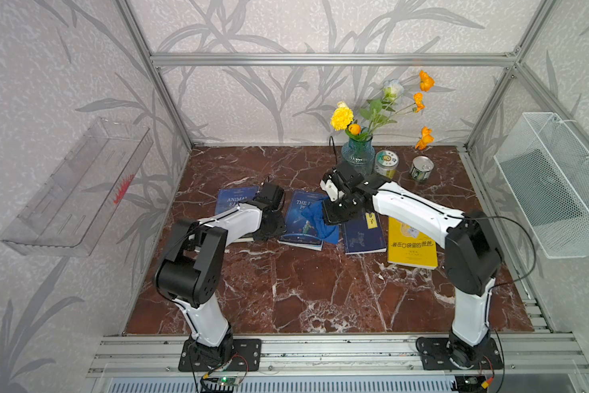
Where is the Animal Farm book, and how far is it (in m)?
(226, 198), 1.055 m
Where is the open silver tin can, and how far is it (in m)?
(422, 167), 1.088 m
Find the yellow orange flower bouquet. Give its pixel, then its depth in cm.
(427, 137), 91.8 cm
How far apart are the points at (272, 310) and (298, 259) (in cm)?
16.2
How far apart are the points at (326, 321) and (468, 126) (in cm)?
93.2
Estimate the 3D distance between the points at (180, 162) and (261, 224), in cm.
70.3
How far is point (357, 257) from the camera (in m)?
0.923
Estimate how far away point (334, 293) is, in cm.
85.7
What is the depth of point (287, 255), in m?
0.932
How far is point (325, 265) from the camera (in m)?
0.910
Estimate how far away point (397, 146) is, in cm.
124.8
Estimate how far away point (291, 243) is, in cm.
93.9
